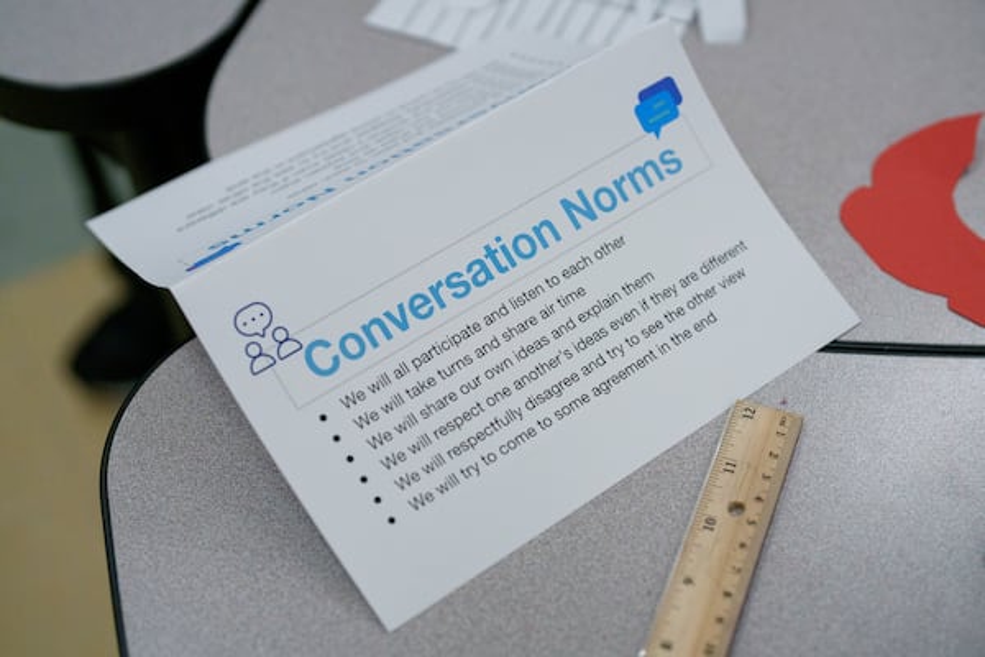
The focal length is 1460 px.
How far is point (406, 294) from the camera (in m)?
0.55
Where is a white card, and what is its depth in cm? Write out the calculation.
Location: (509, 322)
Endpoints: (273, 455), (755, 184)
Apparent span = √((755 - 273)² + (455 - 184)²) = 553 px
Physical span ≈ 21.3 cm
Depth = focal length · physical span / apparent span = 1460 · 21.3 / 553 = 56.2 cm
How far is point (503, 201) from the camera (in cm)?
57.1
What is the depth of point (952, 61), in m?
0.69
